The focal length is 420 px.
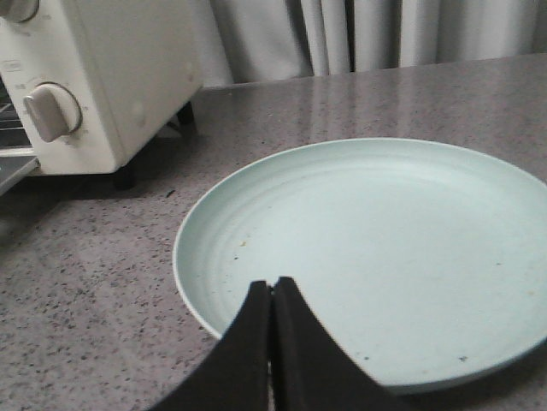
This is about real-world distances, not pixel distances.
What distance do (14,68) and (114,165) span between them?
0.287 ft

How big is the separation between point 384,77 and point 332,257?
34.6cm

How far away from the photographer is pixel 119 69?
0.302 metres

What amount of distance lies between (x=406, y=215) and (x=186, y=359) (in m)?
0.152

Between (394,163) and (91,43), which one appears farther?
(394,163)

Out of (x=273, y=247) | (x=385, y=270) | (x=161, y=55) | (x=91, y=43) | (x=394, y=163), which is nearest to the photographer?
(x=385, y=270)

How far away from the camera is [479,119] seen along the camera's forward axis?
37.8cm

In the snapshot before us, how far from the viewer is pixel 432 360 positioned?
0.568 feet

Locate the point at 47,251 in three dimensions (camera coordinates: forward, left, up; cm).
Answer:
(27.9, 14.7, -3.6)

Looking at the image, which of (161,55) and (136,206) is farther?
(161,55)

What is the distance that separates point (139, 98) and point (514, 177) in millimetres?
265

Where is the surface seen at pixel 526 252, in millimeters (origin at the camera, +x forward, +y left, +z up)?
(216, -130, -29)

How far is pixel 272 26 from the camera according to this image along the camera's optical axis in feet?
1.848

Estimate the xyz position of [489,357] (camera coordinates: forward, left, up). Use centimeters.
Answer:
(17.0, -8.8, -6.5)

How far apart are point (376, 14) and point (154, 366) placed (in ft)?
1.590

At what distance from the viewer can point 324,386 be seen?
0.066 m

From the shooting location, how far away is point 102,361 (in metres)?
0.196

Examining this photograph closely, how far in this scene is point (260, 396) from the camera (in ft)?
0.207

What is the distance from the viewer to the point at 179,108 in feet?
1.331

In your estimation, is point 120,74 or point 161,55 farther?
point 161,55

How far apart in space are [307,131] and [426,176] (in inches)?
5.67

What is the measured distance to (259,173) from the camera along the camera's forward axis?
0.964 ft

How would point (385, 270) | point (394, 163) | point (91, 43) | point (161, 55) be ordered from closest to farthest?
point (385, 270) → point (91, 43) → point (394, 163) → point (161, 55)
